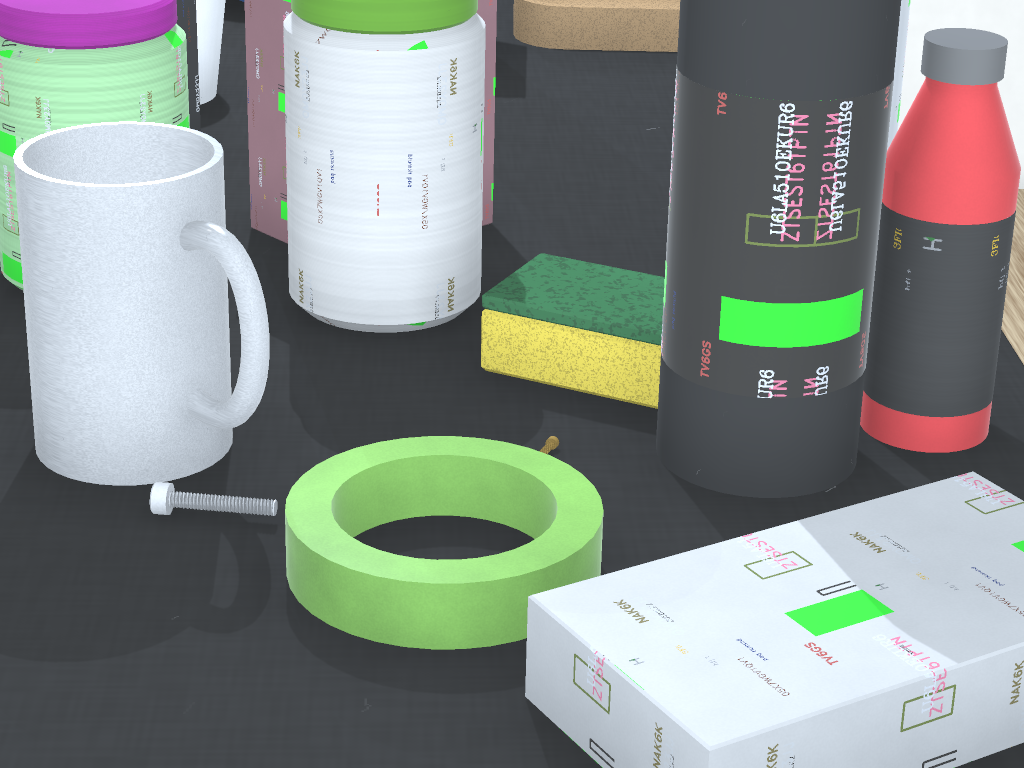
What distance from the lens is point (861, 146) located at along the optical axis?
29.51 inches

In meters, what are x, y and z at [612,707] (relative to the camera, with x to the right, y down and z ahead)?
(0.029, 0.092, 0.623)

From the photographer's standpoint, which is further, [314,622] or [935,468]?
[935,468]

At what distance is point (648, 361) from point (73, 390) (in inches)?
8.79

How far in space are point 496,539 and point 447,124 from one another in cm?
20.9

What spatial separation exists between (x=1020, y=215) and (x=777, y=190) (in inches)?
112.81

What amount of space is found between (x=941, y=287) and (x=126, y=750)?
349mm

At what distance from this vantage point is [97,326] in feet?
2.518

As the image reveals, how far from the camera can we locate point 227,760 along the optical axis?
636mm

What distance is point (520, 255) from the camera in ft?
3.329

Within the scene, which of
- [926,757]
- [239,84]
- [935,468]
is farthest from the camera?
[239,84]

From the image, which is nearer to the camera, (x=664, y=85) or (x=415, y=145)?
(x=415, y=145)

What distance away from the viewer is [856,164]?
29.57 inches

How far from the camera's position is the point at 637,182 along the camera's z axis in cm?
111.3

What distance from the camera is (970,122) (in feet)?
2.584

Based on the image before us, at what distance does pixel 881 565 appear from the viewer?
26.59 inches

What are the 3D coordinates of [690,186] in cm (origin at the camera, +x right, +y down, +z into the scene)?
(6.3, -6.9, 76.6)

